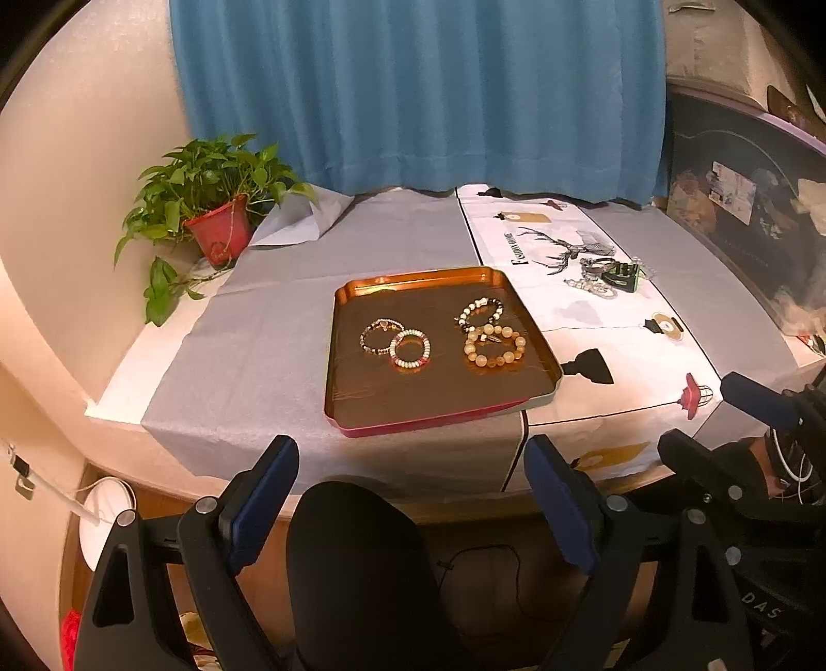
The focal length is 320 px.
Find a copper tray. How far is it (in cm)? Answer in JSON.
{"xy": [371, 397], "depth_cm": 33.9}
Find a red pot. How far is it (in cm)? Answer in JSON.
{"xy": [222, 232], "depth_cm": 54.7}
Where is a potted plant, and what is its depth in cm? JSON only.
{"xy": [216, 189], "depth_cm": 51.0}
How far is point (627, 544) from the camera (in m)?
0.053
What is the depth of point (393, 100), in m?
0.597
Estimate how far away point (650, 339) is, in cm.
35.4
